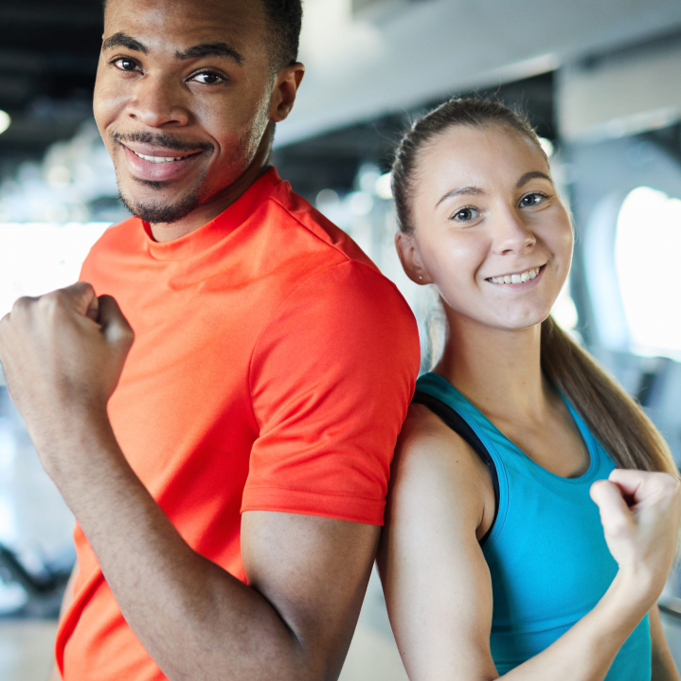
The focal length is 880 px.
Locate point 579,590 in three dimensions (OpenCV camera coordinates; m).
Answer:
(0.27, 0.29, 1.02)

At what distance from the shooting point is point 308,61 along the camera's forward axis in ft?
18.2

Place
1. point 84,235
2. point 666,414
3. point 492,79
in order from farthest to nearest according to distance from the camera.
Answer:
point 84,235 → point 666,414 → point 492,79

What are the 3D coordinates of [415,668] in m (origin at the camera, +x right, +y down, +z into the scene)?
(0.08, 0.34, 0.92)

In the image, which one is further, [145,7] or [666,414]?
[666,414]

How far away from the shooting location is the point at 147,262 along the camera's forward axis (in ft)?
3.59

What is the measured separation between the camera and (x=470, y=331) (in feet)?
3.88

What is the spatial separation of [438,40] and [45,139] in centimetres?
1128

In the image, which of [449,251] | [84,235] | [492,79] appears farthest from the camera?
[84,235]

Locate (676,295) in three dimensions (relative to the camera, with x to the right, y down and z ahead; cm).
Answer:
(246, -33, 660)

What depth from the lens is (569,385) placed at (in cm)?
129

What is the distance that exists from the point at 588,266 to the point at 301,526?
6.56 metres

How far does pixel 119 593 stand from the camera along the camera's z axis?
0.78 meters

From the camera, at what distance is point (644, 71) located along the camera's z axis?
207 inches

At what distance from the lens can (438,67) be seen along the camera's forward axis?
4547 mm

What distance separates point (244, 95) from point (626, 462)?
69 cm

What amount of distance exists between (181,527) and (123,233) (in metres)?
0.45

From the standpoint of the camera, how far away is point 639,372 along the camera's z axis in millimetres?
5350

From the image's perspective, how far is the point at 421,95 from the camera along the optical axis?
4.98 m

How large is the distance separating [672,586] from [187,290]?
3.29 meters

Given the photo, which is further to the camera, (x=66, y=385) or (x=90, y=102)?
(x=90, y=102)

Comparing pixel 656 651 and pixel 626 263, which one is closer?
pixel 656 651

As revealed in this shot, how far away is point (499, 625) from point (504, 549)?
0.09m
